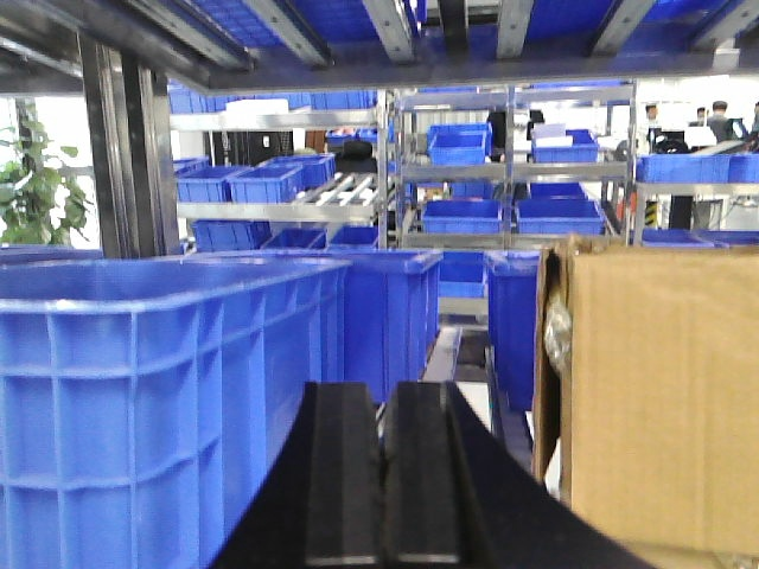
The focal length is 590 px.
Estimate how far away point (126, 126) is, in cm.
93.3
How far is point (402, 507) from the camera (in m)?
0.082
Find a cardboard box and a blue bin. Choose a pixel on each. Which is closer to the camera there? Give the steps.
Cardboard box: at (652, 408), depth ~ 32.2 cm
Blue bin: at (512, 269), depth ~ 64.1 cm
Comparison: 32.2 < 64.1
Answer: cardboard box
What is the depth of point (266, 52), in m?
0.986
